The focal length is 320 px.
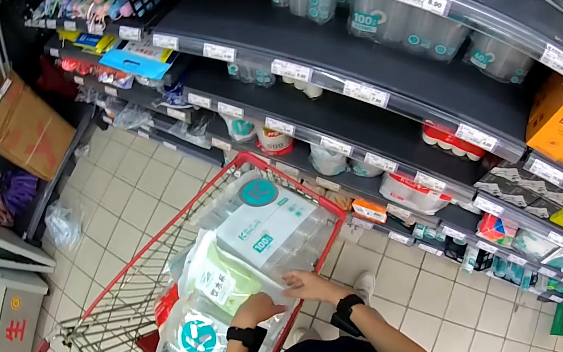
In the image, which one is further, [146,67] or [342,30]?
[146,67]

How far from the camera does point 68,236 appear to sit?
1.617m

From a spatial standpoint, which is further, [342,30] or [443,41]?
[342,30]

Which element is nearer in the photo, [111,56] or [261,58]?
[261,58]

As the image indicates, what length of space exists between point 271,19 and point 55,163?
1.729m

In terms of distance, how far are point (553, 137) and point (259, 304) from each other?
2.251 feet

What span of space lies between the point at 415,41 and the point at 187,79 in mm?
823

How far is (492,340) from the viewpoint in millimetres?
1265

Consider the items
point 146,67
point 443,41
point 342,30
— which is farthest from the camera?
point 146,67

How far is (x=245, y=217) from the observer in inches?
31.93

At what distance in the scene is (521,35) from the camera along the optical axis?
1.120 feet

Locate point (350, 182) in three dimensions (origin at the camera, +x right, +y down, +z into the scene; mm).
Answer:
(260, 23, 1193)

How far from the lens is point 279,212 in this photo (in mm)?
819

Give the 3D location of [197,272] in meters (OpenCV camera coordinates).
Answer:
(-0.202, 0.220, 0.710)

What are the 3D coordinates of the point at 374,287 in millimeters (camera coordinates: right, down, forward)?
(438, 533, 1421)

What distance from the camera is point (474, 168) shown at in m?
0.816

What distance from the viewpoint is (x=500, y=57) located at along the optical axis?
571 millimetres

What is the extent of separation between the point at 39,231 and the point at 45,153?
0.639 m

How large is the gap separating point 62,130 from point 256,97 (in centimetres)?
153.4

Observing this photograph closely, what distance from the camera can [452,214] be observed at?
1042mm

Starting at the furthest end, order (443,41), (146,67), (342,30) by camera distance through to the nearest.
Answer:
(146,67) > (342,30) > (443,41)

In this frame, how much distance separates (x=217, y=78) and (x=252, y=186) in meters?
0.452

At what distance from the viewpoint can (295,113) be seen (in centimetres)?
98.0
